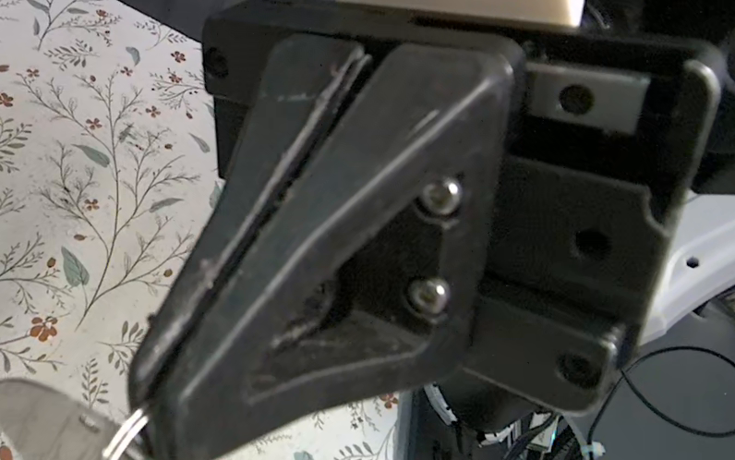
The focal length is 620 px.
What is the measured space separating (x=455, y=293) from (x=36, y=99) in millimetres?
467

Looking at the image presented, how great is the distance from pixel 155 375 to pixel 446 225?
0.200ft

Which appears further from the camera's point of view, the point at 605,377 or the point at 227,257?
the point at 605,377

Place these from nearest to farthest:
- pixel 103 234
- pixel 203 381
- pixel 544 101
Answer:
pixel 203 381 < pixel 544 101 < pixel 103 234

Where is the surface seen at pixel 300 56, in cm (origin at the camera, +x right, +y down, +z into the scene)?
(-1.4, -3.3, 12.9)

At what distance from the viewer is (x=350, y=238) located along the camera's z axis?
10.7 centimetres

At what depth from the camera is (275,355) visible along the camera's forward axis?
0.387 ft

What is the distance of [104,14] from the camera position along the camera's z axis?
0.594 m

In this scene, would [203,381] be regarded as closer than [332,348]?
Yes

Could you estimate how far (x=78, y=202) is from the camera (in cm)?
44.3

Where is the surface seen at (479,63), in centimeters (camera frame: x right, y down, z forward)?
(1.8, -2.8, 11.9)

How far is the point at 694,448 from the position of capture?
63.1cm

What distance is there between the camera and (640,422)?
61.8 cm

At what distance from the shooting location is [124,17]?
605 mm

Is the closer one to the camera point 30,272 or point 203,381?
point 203,381

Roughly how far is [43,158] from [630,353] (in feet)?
1.417

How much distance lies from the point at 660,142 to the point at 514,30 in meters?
0.032

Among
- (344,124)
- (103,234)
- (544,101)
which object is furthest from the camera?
(103,234)

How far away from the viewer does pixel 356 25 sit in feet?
0.448

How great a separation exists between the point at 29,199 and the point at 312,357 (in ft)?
1.258

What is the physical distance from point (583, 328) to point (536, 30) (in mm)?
56

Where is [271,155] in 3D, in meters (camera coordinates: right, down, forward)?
(-0.018, -0.013, 0.112)

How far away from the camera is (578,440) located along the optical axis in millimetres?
560
